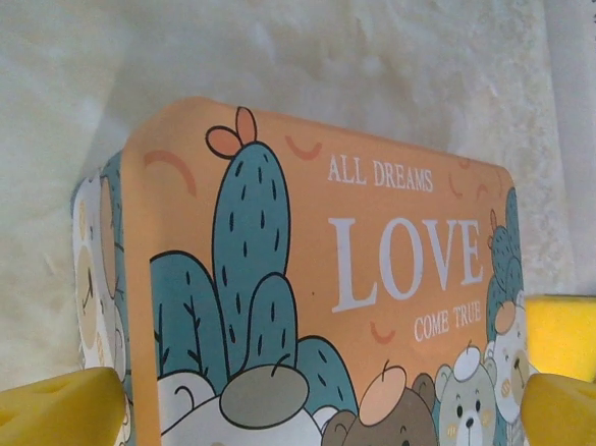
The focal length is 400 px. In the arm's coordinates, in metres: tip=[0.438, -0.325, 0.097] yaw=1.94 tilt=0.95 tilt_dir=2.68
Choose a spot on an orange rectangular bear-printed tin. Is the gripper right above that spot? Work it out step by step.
Orange rectangular bear-printed tin: at (300, 287)
Spot straight below the gripper: (318, 390)
Gap right in the image ≈ -0.005 m
Gap up in the image ≈ 0.025 m
Image right, in the arm's axes = (cos(yaw), sin(yaw)) = (cos(1.94), sin(1.94)) = (-0.361, 0.933)
Image up, in the arm's axes = (-sin(yaw), cos(yaw)) = (-0.933, -0.361)
Move = gap right × image right + gap up × image up = -0.005 × (-0.361, 0.933) + 0.025 × (-0.933, -0.361) = (-0.022, -0.014) m
Target = tip + move = (0.438, -0.325) + (-0.022, -0.014) = (0.416, -0.339) m
Distance to move = √((-0.022)² + (-0.014)²) = 0.026 m
Lined up (within 0.02 m)? 0.026 ≥ 0.02, so no
